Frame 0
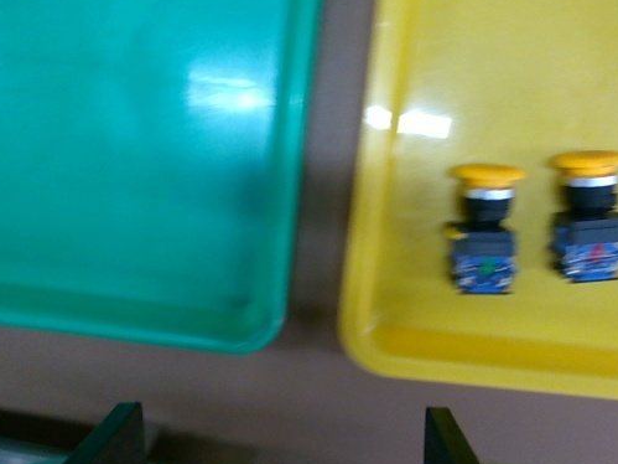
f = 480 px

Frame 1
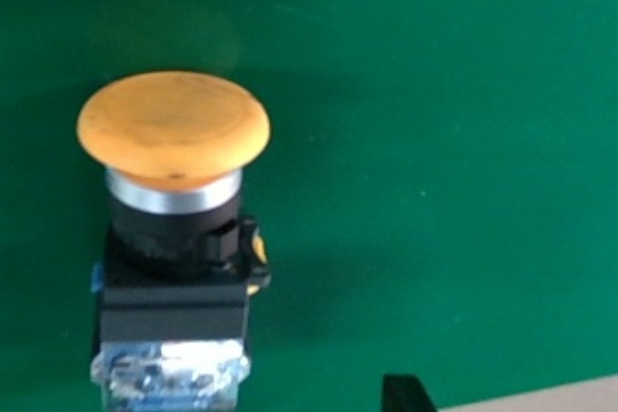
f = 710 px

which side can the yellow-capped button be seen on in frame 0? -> right
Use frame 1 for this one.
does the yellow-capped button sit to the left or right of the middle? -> left
